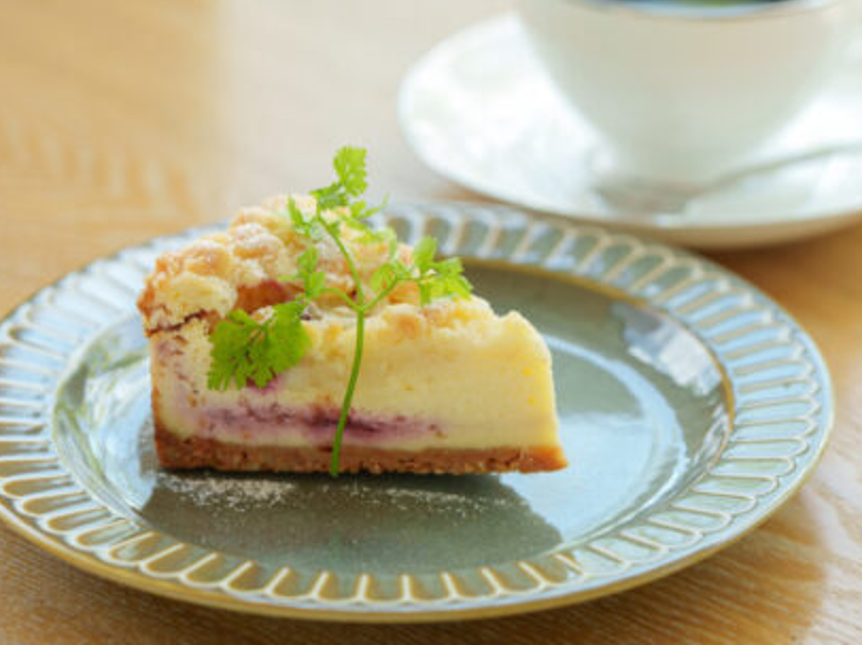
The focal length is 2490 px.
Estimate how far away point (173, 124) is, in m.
0.750
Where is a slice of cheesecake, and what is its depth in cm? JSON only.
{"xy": [404, 368], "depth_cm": 56.0}
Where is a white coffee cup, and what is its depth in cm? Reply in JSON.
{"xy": [720, 51], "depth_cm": 67.2}
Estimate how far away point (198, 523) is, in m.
0.541
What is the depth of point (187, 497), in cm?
55.0
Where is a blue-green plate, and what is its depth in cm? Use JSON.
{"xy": [415, 542], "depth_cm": 53.9}
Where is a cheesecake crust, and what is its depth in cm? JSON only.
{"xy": [349, 459], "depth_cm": 56.4}
